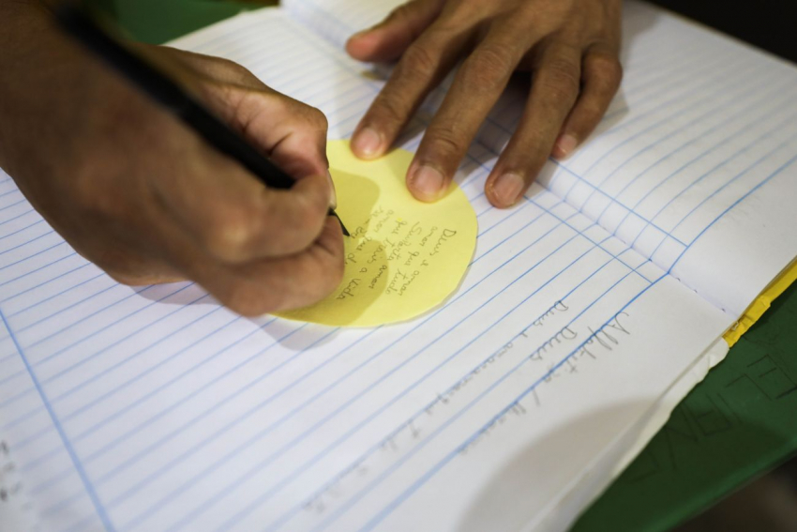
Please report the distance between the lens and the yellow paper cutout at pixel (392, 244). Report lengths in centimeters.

I'd say 26.3 cm.

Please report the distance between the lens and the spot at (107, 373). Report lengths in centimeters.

I'd say 21.9 cm.

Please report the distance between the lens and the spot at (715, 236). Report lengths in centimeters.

I'd say 25.9 cm.

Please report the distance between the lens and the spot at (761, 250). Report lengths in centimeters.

I'd say 25.4 cm.

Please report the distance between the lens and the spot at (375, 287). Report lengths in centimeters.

I'd say 24.5 cm.

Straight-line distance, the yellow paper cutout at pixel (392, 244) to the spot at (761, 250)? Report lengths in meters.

Approximately 0.148 m.

